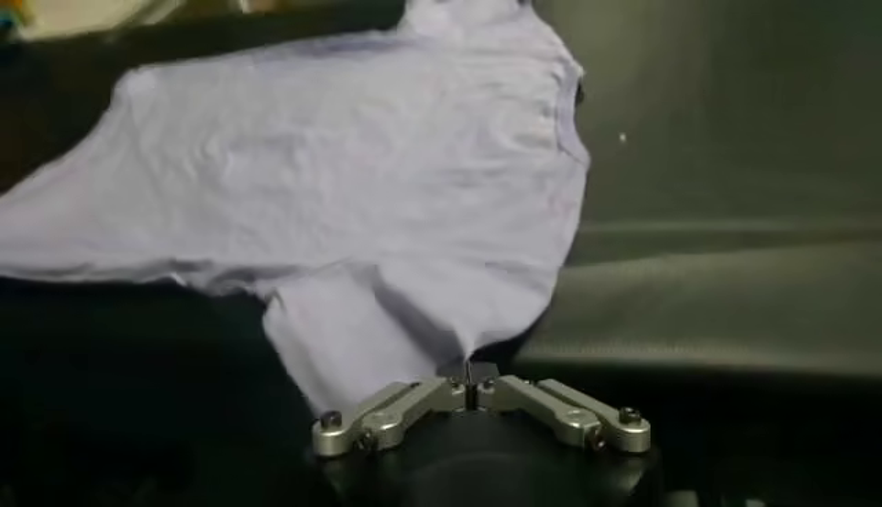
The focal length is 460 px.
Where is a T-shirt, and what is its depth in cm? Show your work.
Pixel: (360, 179)
Endpoints: (68, 282), (586, 153)
Size in the image = √((586 - 68)² + (282 - 153)²) = 534 px
Physical size ≈ 44.4 cm
Depth = focal length · physical size / size in the image = 460 · 44.4 / 534 = 38.2 cm
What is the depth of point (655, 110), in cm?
40.6
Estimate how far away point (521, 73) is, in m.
0.459
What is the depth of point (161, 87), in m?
0.574
